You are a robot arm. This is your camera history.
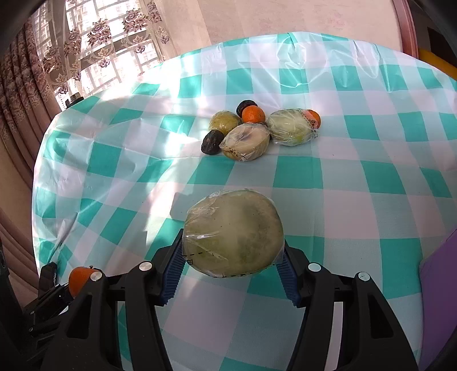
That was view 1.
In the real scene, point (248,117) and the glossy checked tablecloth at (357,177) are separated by 19.7cm, point to point.
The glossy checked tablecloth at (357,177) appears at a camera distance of 16.8cm.
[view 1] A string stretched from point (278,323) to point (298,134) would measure 22.3cm.
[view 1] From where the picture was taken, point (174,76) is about 29.1cm away.
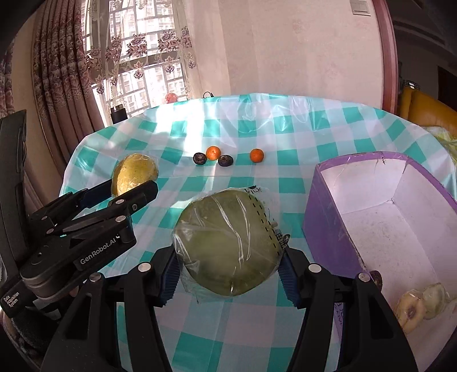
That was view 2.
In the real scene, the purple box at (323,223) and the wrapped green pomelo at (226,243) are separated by 14.1cm, point to point.
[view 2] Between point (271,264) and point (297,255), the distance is 1.5cm.
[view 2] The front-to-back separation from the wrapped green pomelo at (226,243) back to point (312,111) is 33.7cm.
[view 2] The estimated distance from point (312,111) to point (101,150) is 58.1cm.
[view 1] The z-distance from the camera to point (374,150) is 18.7cm.
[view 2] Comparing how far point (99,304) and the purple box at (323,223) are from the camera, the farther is the purple box at (323,223).
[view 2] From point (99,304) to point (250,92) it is 114.0cm.
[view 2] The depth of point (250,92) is 96.5cm.
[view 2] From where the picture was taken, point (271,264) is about 8.7cm away.
